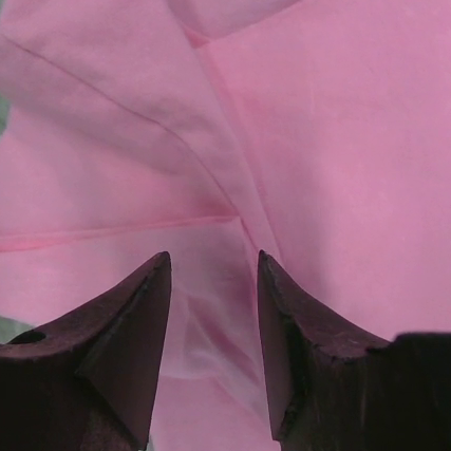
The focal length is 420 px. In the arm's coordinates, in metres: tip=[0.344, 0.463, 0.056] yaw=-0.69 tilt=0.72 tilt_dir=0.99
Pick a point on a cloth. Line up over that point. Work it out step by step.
Cloth: pixel (346, 118)
Spot straight below the gripper: (221, 245)
Gap right in the picture ≈ 0.050 m
Gap up in the picture ≈ 0.053 m
Picture right, in the arm's axes = (cos(yaw), sin(yaw)) = (cos(-0.69), sin(-0.69)) = (0.771, -0.637)
Picture up, in the arm's axes = (-sin(yaw), cos(yaw)) = (0.637, 0.771)
Move = gap right * picture right + gap up * picture up = 0.050 * (0.771, -0.637) + 0.053 * (0.637, 0.771) = (0.072, 0.009) m
Target = tip + move = (0.344, 0.463) + (0.072, 0.009) = (0.416, 0.472) m
Length of the move = sqrt(0.072^2 + 0.009^2) = 0.073 m
Lined up before the move (within 0.02 m)? 0.073 >= 0.02, so no
